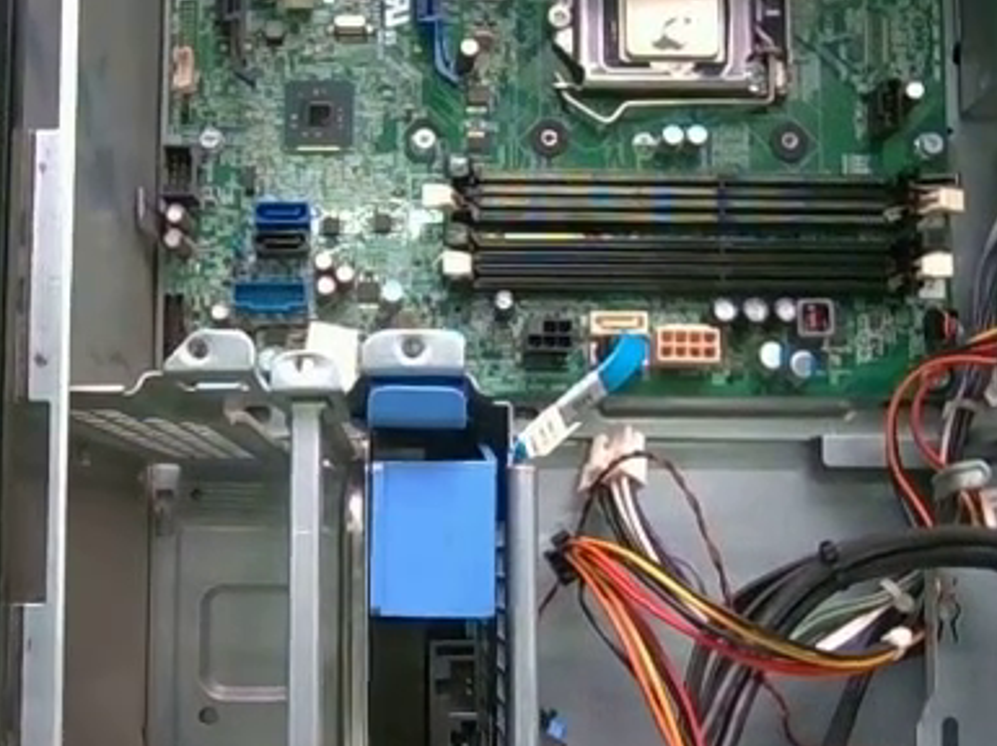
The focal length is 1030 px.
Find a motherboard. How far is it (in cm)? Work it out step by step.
Pixel: (547, 104)
Edge pixels: (167, 126), (946, 126)
Apparent span = 946 - 167 = 779 px
True span: about 24.7 cm
Distance = focal length * true span / apparent span = 1030 * 24.7 / 779 = 32.7 cm
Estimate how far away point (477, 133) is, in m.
0.321
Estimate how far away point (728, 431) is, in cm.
32.5
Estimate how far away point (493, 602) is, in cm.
17.3
